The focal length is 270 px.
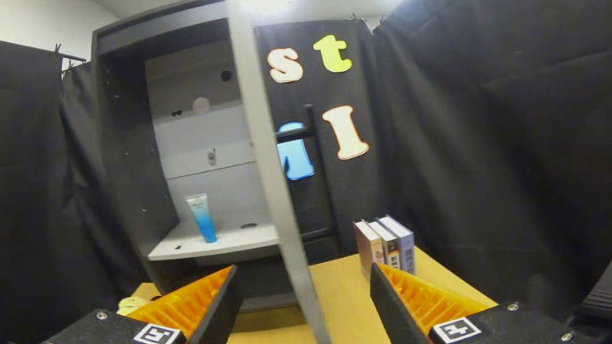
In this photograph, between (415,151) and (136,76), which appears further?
(415,151)

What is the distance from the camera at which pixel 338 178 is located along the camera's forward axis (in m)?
1.386

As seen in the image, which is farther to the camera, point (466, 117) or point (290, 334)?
point (466, 117)

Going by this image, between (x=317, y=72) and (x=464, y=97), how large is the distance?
0.841 meters

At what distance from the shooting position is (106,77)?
0.487 m

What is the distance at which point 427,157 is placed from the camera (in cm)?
117.1

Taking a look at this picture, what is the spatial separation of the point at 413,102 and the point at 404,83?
144 millimetres

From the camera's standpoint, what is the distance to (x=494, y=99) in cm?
75.5

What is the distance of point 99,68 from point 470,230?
137.3 centimetres

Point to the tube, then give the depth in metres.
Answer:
(202, 217), 0.583 metres

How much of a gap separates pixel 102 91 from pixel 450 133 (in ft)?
3.998

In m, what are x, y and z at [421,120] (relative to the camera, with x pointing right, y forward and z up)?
(0.555, 1.200, 0.279)

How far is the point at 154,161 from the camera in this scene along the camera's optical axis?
0.727 metres

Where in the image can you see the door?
(268, 151)

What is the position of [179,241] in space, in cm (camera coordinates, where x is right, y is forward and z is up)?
(-32.2, 62.0, -20.9)

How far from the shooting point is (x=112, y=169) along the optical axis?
499mm

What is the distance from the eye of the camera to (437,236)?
3.702ft

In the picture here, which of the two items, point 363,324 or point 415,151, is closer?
point 363,324

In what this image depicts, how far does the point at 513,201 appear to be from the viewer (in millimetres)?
752
